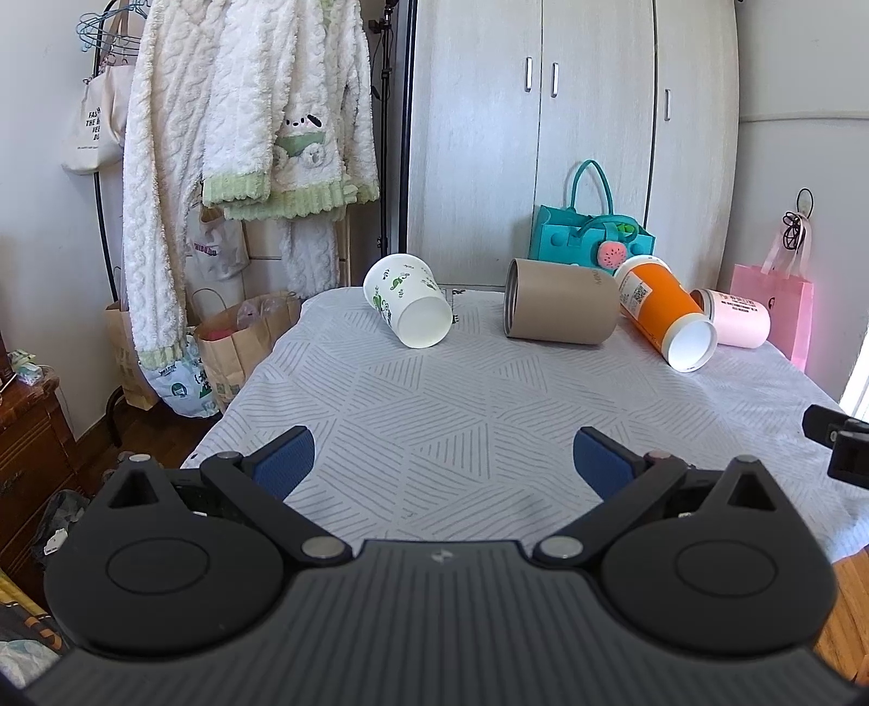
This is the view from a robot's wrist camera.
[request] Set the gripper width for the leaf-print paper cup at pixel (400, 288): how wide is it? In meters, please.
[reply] roughly 0.057 meters
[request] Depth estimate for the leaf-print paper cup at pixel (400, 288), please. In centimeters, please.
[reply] Its depth is about 34.6 centimeters.
